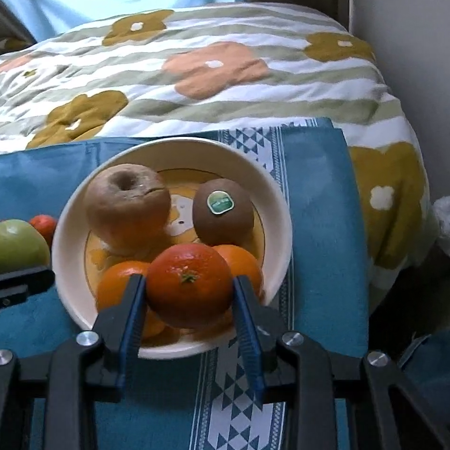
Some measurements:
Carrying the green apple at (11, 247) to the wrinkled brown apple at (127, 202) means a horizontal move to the right in the frame.
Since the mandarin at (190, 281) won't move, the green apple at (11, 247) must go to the right in the image to meet it.
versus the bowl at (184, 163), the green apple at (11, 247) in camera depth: closer
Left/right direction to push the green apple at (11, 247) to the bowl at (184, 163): right.
